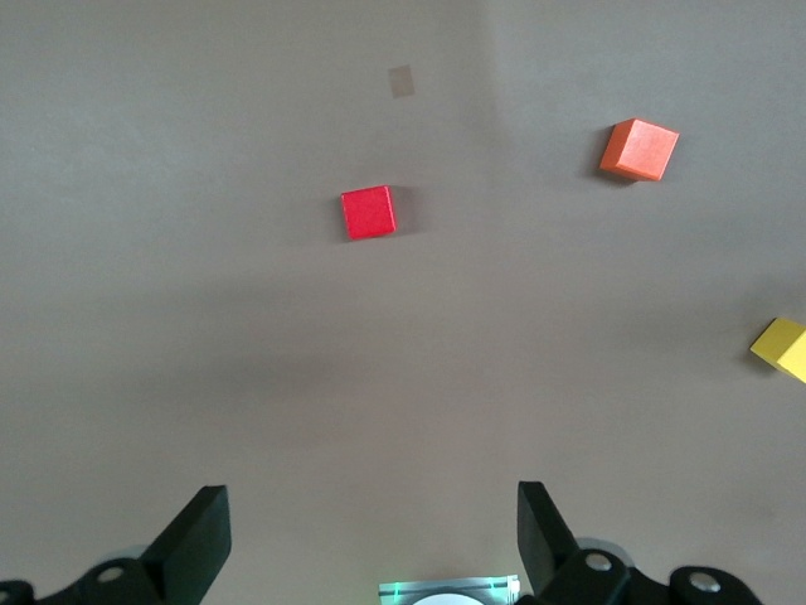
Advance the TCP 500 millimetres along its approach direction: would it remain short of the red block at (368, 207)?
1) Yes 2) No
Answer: 2)
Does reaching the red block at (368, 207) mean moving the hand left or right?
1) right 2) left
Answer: 2)
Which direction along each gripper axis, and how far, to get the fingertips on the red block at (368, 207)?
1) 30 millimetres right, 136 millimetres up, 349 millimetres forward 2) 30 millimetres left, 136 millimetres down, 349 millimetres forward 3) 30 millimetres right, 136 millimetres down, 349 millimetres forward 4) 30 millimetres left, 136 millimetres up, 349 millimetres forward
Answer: 4)
